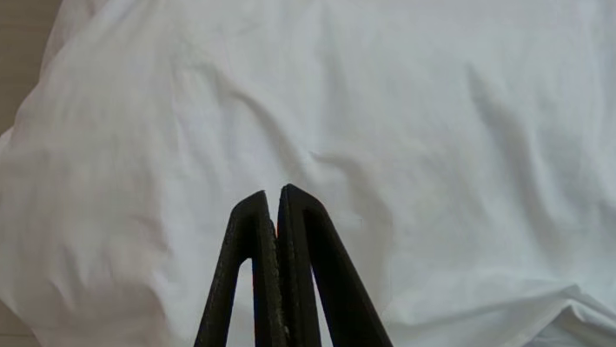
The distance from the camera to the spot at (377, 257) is 38.2cm.
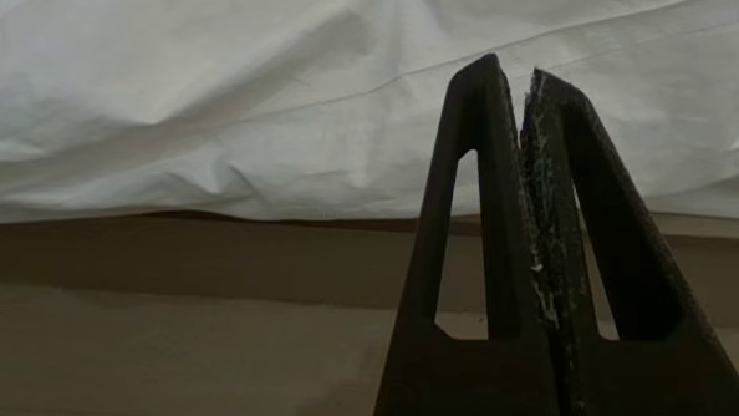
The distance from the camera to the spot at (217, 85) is 33.6cm.
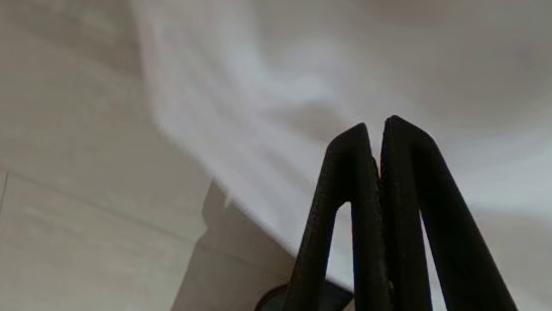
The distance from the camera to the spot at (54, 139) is 74.8cm.
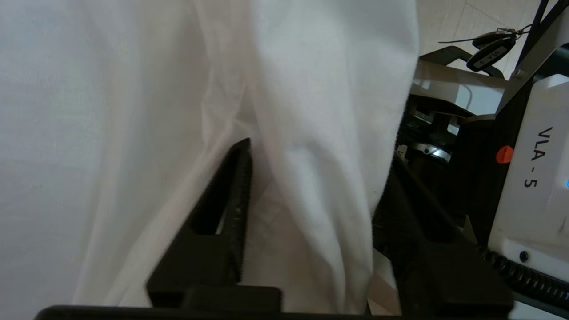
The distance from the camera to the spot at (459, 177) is 34.9cm.
